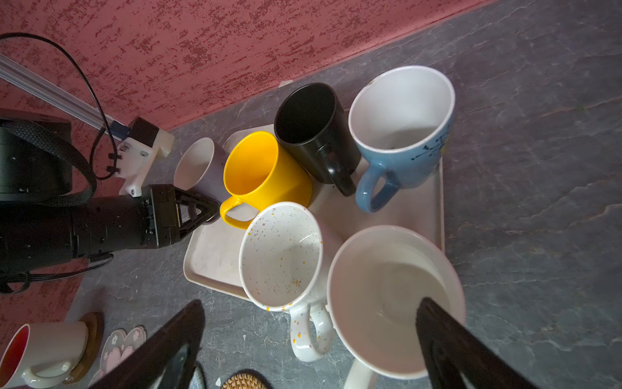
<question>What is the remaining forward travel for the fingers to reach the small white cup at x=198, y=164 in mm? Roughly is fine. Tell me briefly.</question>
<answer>261 mm more.</answer>
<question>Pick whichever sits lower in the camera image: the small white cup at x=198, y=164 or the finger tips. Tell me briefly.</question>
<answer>In the camera image, the finger tips appear lower than the small white cup at x=198, y=164.</answer>
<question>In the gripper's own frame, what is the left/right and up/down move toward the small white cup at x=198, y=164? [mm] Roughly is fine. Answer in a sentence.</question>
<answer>You'd move 165 mm to the left and 35 mm down.</answer>
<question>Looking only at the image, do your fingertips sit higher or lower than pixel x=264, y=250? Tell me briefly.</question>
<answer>The fingertips are lower in the image.</answer>
